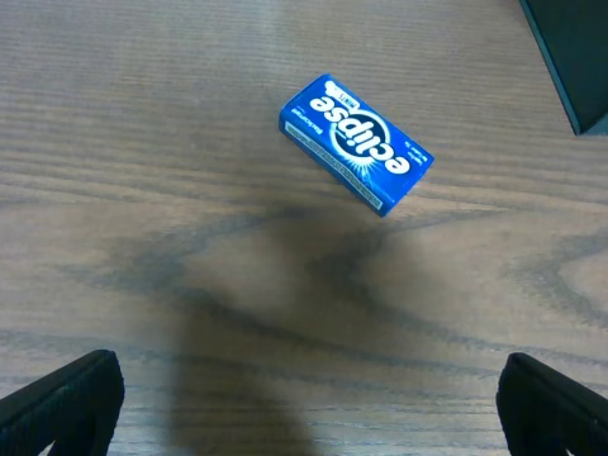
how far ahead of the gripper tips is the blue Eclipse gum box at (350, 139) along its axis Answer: The approach-axis offset between the TCP and the blue Eclipse gum box at (350, 139) is 137 mm.
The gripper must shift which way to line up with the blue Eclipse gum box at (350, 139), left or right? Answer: To bring the tool in line with the blue Eclipse gum box at (350, 139), nudge it right.
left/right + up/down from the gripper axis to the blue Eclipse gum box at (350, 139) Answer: To line the gripper up with the blue Eclipse gum box at (350, 139) in its own frame, it should move 22 mm right and 21 mm up.
